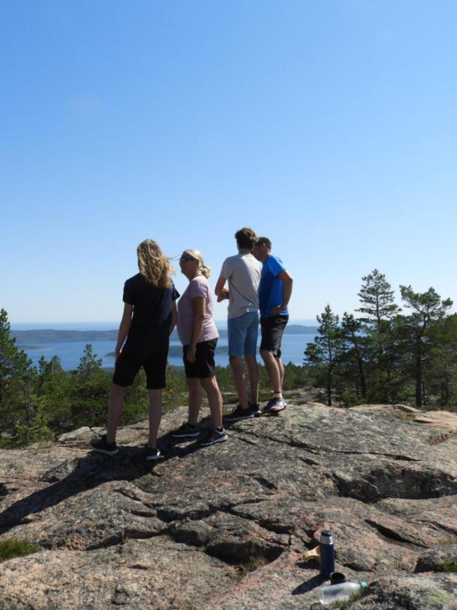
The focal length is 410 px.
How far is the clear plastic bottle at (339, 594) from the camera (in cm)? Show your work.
Edge pixels: (317, 596), (367, 586)
Real span ≈ 37.7 cm
Span in pixels = √((367 - 317)² + (596 - 586)²) = 51 px
Distance = focal length × real span / span in pixels = 410 × 37.7 / 51 = 303.1 cm
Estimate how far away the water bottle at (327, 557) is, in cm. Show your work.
Edge pixels: (326, 529), (327, 578)
Real span ≈ 40.4 cm
Span in pixels = √((327 - 326)² + (578 - 529)²) = 49 px
Distance = focal length × real span / span in pixels = 410 × 40.4 / 49 = 338.0 cm
